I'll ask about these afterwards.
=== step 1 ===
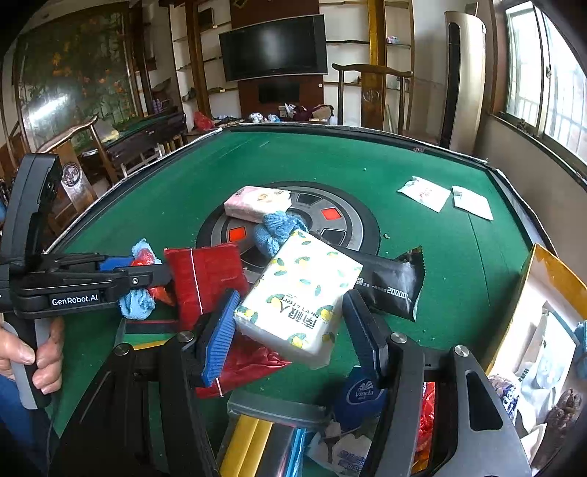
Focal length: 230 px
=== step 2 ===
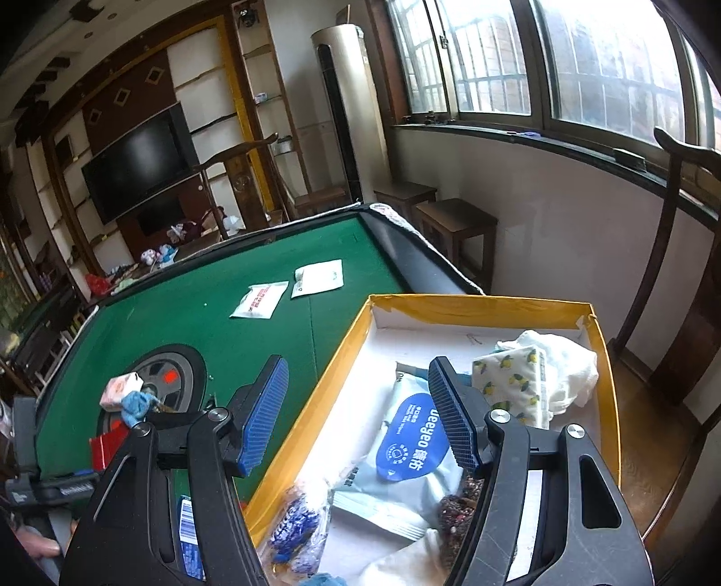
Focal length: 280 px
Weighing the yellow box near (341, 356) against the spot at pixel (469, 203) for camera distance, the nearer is the yellow box near (341, 356).
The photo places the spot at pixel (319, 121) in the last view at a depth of 189.9 centimetres.
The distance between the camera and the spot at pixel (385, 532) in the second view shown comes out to 13.2 centimetres.
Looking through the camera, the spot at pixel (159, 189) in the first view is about 40.2 centimetres away.
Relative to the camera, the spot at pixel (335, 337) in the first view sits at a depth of 10.0 centimetres.
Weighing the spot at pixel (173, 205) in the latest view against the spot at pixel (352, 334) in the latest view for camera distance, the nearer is the spot at pixel (352, 334) in the latest view.
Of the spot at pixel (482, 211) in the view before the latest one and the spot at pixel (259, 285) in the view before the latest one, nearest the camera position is the spot at pixel (259, 285) in the view before the latest one.
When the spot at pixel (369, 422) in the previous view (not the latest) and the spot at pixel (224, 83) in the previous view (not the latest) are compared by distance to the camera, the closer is the spot at pixel (369, 422) in the previous view (not the latest).
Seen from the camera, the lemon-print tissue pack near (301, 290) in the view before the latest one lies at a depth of 11.1 centimetres.
